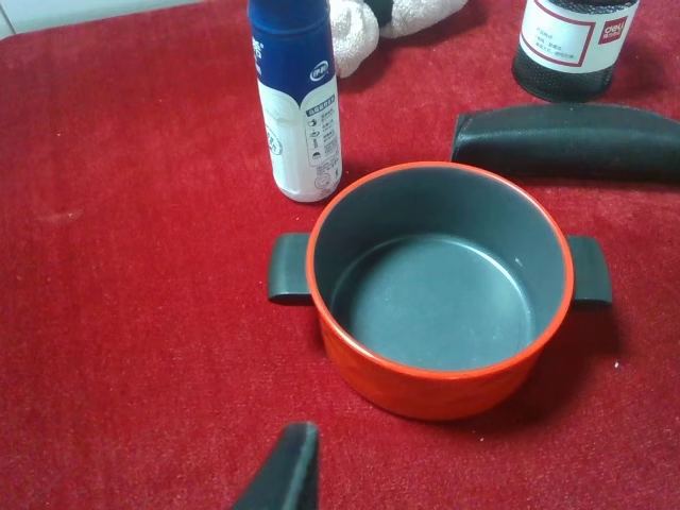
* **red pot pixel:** (441, 286)
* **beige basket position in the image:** Beige basket not found.
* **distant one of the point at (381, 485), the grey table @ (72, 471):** Can't see any grey table.
